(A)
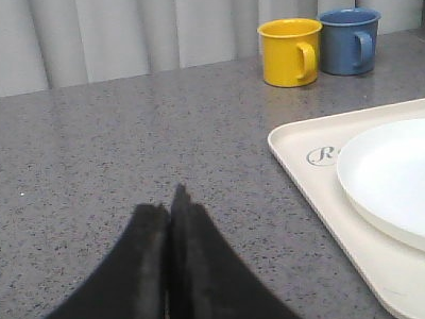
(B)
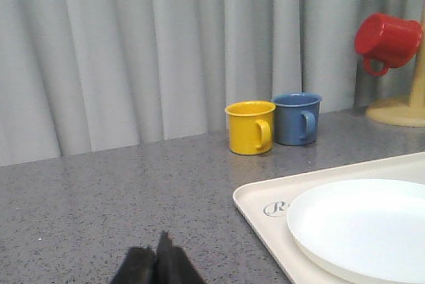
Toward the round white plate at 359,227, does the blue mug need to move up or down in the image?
down
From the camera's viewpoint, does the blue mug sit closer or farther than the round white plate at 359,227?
farther
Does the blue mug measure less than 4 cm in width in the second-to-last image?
Nope.
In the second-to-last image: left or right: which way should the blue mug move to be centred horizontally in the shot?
left
